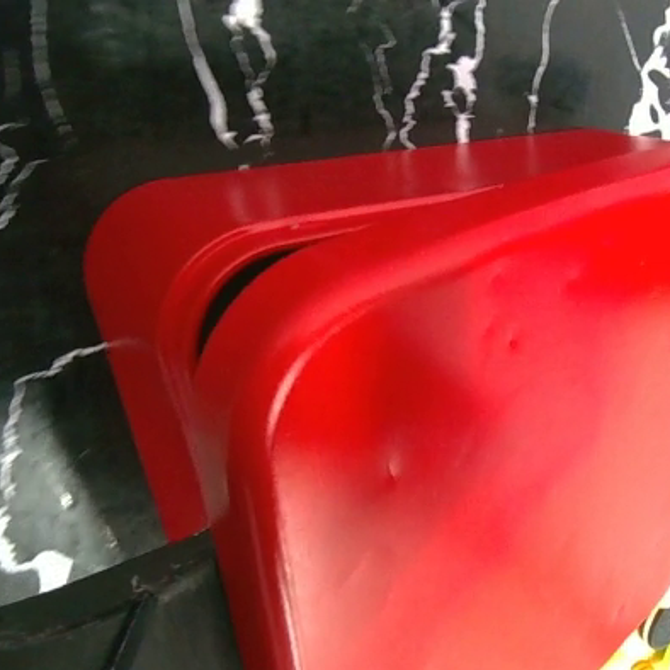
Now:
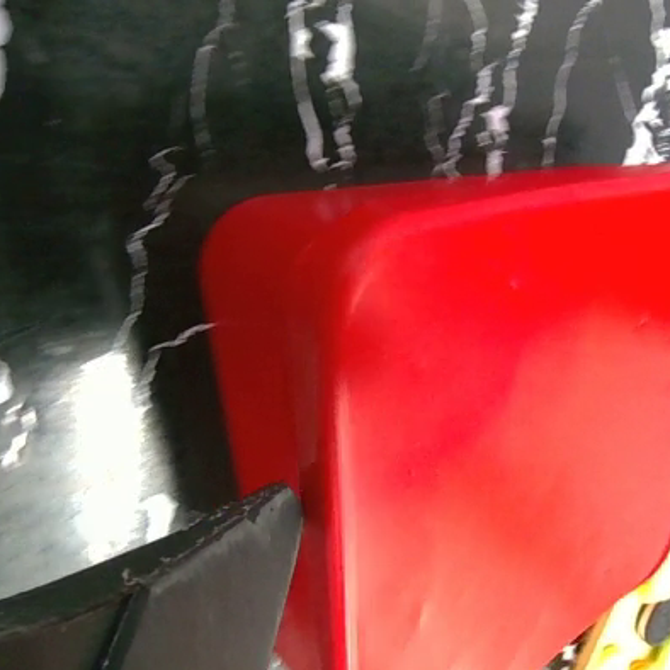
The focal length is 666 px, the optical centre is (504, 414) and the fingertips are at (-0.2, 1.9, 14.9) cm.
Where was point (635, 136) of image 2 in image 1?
[642, 89]
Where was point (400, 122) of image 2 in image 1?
[336, 81]
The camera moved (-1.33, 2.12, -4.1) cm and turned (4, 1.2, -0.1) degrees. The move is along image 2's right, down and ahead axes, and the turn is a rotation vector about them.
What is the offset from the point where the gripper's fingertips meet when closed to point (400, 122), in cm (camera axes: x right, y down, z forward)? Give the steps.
In image 1: (336, 81)
Lens distortion: small
Corrected for the turn = (336, 81) rotated by (-4, -1.2, 0.1) degrees = (327, 135)
Shift in x = 327 - 400 = -73 px
Pixels from centre = 327 - 504 = -177 px
Depth = (focal length * move right - pixels from centre * move ahead) / shift = (666 * (-1.33) - (-177) * (-4.1)) / (-73) = (-885.78 - 725.7) / (-73) = -1611.48 / (-73) = 22.1 cm
Right of the camera = (x - centre x) * depth / focal length = (400 - 504) * 22.1 / 666 = -3.5 cm
Down from the camera = (y - centre y) * depth / focal length = (122 - 414) * 22.1 / 666 = -9.7 cm
From the fingertips = (right, down, depth) - fingertips = (-3.5, -9.7, 22.1) - (-0.2, 1.9, 14.9) = (-3.3, -11.6, 7.2) cm
Between the fingers? no
